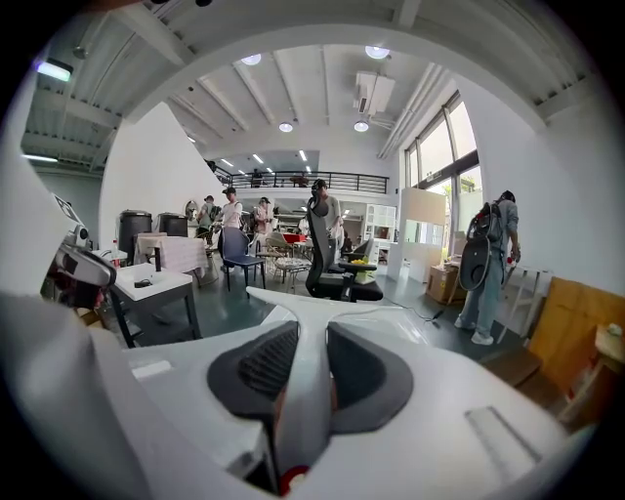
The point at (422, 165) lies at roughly 3.9m from the camera.
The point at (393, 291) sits 2.3m from the camera.
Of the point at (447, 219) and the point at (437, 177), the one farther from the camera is the point at (437, 177).
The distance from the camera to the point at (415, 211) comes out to 2.6m.
